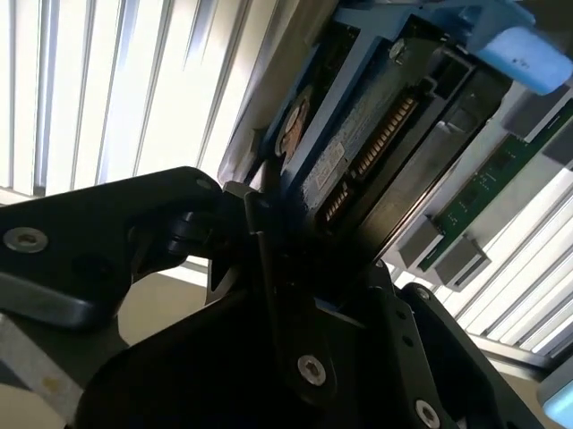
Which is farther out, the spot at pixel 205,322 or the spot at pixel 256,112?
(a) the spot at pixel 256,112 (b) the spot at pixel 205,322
a
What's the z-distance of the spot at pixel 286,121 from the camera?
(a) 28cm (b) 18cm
b
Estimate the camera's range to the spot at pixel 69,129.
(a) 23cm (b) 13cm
a
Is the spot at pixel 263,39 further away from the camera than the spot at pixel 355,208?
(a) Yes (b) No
a
